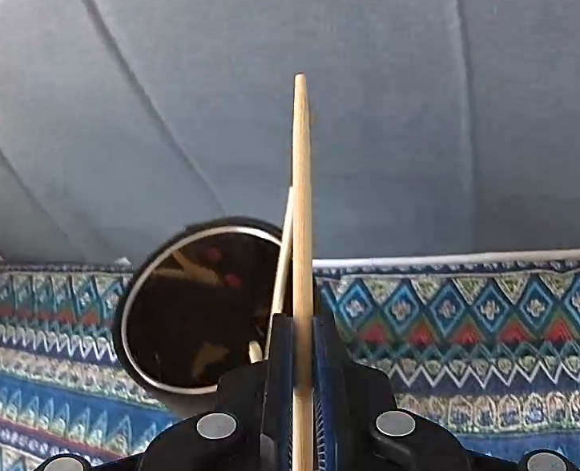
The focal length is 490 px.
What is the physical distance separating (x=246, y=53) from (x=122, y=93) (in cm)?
10.1

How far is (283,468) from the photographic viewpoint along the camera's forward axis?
0.249 ft

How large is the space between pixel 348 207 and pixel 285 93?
11.0cm

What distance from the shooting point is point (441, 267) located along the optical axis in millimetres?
396

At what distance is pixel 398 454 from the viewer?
73 mm

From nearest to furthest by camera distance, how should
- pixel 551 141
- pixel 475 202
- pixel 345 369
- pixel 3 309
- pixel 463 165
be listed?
pixel 345 369, pixel 551 141, pixel 463 165, pixel 475 202, pixel 3 309

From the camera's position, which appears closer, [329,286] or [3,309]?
[329,286]

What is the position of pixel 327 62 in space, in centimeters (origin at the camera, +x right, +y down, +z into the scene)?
(2.1, -9.9, 27.1)

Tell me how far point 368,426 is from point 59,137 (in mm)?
372

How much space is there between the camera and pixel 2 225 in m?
0.524

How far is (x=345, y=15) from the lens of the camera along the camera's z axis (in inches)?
9.66

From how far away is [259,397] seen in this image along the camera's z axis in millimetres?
91

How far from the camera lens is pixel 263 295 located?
294mm

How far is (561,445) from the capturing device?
279 millimetres

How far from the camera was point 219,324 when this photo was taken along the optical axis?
0.303 m

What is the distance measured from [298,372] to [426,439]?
4.5cm

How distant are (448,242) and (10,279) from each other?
515mm

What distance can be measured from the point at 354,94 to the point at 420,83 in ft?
0.134

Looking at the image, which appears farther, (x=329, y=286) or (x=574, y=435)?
(x=329, y=286)

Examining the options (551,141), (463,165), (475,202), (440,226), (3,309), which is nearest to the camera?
(551,141)

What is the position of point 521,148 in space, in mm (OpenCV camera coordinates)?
(150, -55, 290)

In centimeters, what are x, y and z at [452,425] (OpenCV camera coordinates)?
(11.4, 13.5, 31.8)

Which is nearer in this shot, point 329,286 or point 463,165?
point 463,165
